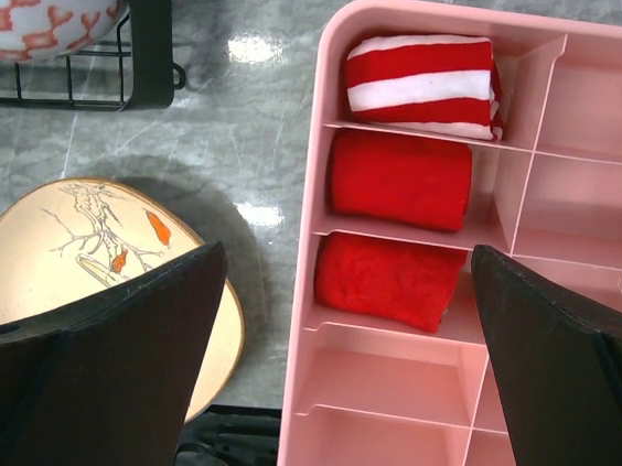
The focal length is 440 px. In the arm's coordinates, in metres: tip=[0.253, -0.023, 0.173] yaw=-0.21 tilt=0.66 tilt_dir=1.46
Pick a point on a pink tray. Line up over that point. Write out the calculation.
Pink tray: pixel (589, 193)
Spot straight below the gripper: (368, 192)
Error right in the picture: about 0.148 m
Error up in the picture: about -0.010 m
Picture right, in the arm's axes = (cos(yaw), sin(yaw)) = (cos(-0.21), sin(-0.21)) = (0.978, -0.208)
Picture up, in the arm's axes = (-sin(yaw), cos(yaw)) = (0.208, 0.978)
Move = error right * picture right + error up * picture up = 0.148 * (0.978, -0.208) + (-0.010) * (0.208, 0.978) = (0.143, -0.041) m
Goal = tip + move = (0.253, -0.023) + (0.143, -0.041) = (0.396, -0.064) m
Length of the move = sqrt(0.143^2 + (-0.041)^2) = 0.149 m
Lined up before moving (within 0.02 m)? 0.149 >= 0.02, so no
